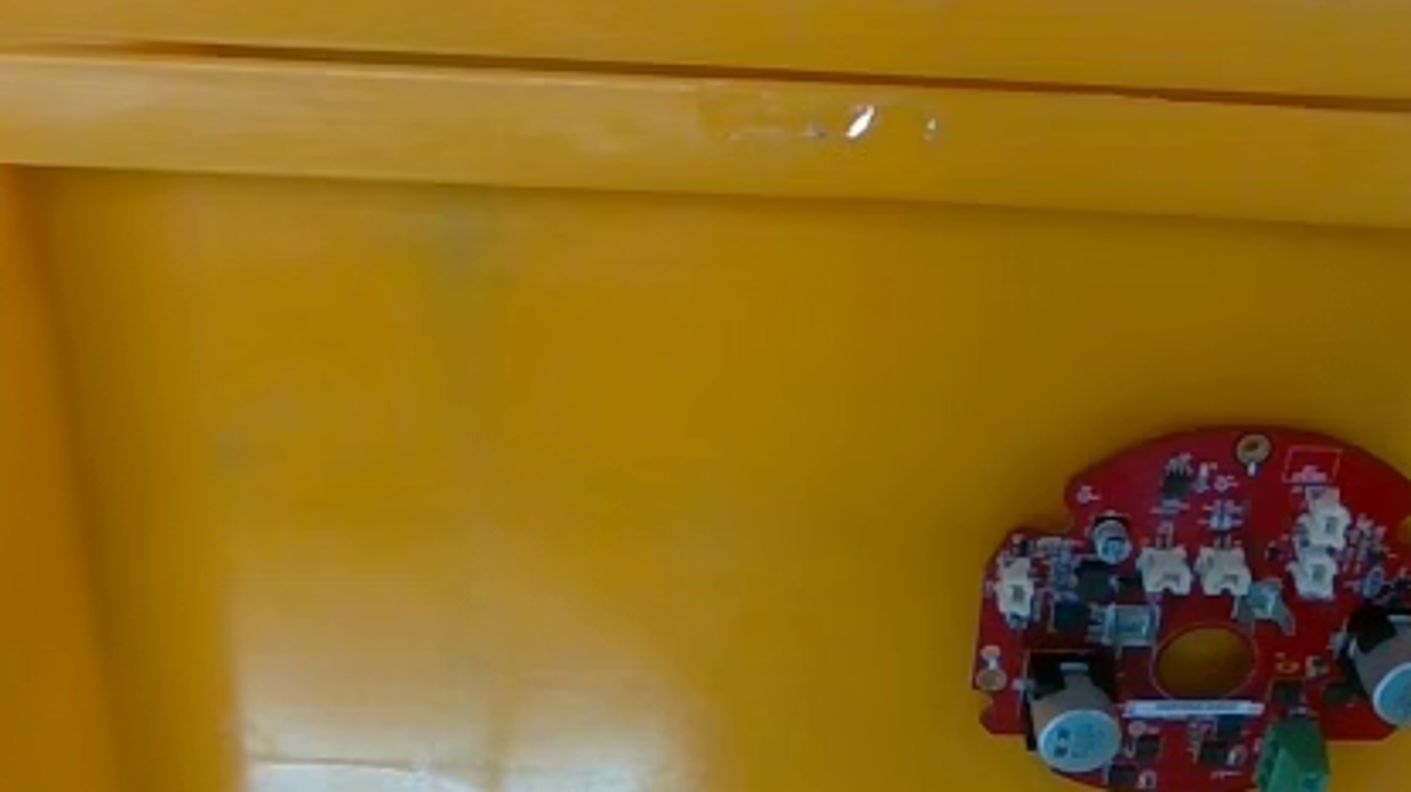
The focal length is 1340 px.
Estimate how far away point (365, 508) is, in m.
0.26
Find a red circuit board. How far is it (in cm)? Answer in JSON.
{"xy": [1232, 504], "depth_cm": 24.7}
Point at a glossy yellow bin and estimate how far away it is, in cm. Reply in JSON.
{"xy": [562, 96], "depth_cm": 17.2}
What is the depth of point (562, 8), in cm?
16.9
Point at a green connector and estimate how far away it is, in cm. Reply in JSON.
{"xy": [1293, 766], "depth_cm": 26.6}
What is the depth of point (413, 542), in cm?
26.4
